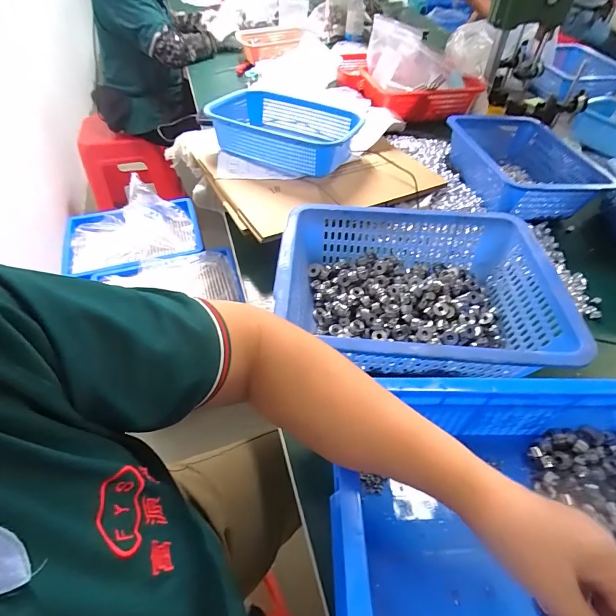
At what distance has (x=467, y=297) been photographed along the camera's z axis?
0.535 metres

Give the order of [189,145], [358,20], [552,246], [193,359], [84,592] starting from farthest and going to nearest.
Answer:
[358,20], [189,145], [552,246], [193,359], [84,592]

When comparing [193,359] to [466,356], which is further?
[466,356]

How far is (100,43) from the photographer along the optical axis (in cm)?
143.5

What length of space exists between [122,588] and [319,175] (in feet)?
2.100

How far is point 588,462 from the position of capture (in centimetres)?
39.9

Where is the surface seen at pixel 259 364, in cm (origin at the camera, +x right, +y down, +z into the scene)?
(-3.8, 4.4, 28.2)

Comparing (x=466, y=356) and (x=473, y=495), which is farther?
(x=466, y=356)

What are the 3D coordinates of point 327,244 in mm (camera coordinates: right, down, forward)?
(32, -103, 588)

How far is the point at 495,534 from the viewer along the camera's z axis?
25.1 cm

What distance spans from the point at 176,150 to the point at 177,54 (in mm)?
706

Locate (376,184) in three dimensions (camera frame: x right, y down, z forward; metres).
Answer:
(0.135, -0.242, 0.706)

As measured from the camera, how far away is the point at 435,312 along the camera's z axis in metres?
0.502

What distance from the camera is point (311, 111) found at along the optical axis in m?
0.776

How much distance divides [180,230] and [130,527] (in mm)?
1107

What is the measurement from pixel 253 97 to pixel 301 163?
0.819 feet

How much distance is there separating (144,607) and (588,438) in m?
0.452

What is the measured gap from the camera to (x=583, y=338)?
0.399 m

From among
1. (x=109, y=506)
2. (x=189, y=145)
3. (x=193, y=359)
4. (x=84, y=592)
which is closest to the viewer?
(x=84, y=592)

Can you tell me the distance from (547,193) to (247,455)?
69.1cm

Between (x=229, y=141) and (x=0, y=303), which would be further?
(x=229, y=141)

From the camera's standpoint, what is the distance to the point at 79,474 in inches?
7.37

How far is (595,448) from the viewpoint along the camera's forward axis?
40.3 centimetres
